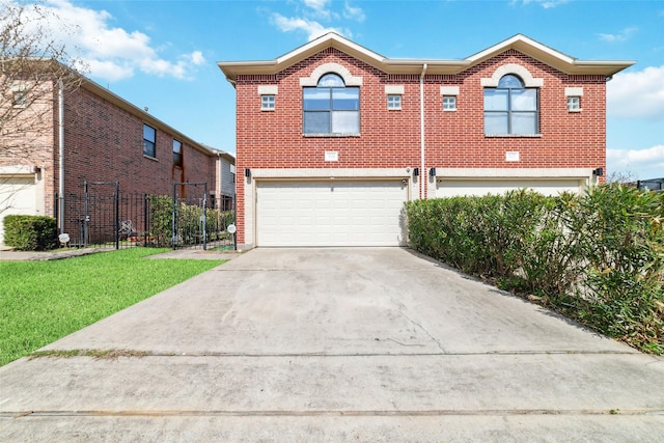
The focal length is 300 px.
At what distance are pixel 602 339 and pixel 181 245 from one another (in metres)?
12.9

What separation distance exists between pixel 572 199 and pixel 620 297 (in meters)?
1.48

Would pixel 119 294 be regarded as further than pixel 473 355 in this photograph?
Yes

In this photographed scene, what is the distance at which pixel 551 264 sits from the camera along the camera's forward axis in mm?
4785

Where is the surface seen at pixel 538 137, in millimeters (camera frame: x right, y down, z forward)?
(7478, -3036, 10969)

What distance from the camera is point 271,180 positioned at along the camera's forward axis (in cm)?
1102

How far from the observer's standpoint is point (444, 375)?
2.87 meters

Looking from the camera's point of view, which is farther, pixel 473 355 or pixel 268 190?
pixel 268 190

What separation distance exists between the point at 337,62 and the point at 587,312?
10.5 meters

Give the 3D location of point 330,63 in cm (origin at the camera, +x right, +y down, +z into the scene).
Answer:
(-6, -576, 1109)

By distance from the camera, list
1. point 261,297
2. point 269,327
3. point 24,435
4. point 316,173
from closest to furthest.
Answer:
point 24,435 → point 269,327 → point 261,297 → point 316,173

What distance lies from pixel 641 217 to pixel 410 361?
3.12 metres

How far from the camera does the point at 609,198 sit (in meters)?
3.79

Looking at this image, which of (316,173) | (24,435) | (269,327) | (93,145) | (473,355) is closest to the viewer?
(24,435)

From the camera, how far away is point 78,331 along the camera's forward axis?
12.5 ft

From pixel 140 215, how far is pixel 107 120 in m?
4.83

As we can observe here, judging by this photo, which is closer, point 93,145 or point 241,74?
point 241,74

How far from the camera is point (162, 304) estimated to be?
16.0ft

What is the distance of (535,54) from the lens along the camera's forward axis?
11.0 m

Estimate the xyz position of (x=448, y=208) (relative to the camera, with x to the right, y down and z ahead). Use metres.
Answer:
(2.92, -0.34, 7.60)

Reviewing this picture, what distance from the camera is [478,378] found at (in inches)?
111

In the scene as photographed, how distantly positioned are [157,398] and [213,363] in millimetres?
611

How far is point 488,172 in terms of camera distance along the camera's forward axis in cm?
1098
